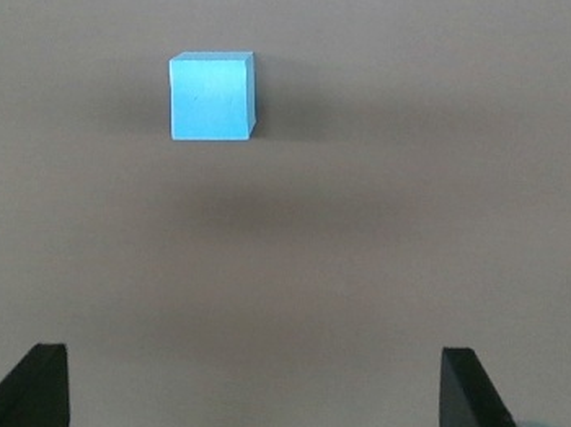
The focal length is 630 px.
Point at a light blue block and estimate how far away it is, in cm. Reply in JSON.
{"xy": [212, 95], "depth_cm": 48.1}
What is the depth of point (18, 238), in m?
0.576
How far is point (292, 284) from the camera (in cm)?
58.3
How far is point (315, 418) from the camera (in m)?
0.617
